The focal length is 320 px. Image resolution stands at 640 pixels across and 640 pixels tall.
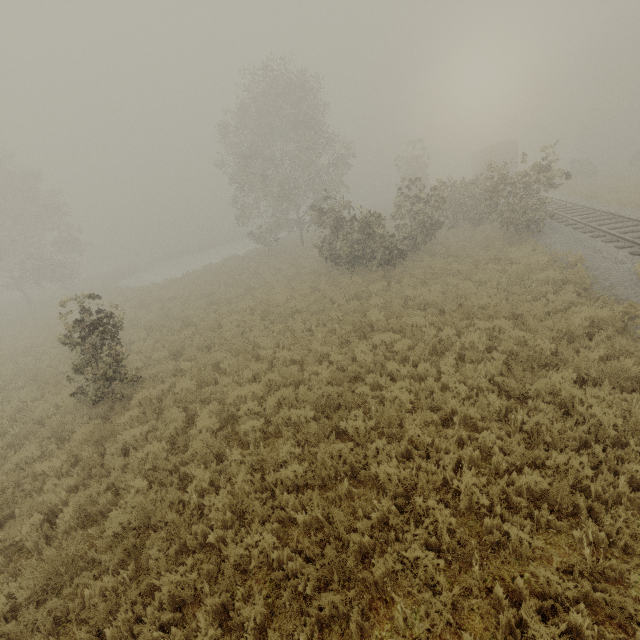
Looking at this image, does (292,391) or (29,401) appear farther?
(29,401)

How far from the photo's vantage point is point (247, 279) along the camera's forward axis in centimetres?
2278

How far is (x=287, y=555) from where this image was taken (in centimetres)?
454

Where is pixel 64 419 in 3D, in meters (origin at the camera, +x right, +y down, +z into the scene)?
(-7.34, 2.86, 9.19)

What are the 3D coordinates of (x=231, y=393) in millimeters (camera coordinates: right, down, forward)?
(-2303, 1913, 8328)

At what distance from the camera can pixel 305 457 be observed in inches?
240

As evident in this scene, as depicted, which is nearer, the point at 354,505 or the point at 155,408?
the point at 354,505

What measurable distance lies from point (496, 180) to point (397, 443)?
16.7 m

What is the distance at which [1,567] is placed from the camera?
5637 millimetres

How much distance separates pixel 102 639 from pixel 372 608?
12.1 ft

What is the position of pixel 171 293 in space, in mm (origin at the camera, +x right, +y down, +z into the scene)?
(-10811, -1929, 23297)

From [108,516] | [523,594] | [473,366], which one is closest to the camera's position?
[523,594]

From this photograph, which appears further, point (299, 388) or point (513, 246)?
point (513, 246)

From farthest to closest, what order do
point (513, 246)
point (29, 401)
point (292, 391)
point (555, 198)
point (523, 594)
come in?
point (555, 198) > point (513, 246) > point (29, 401) > point (292, 391) > point (523, 594)

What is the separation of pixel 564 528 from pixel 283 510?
4.14 m

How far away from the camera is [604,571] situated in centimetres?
384

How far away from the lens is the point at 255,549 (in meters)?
4.50

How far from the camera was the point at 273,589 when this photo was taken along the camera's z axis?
4.44 meters

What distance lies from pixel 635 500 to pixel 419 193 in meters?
17.2
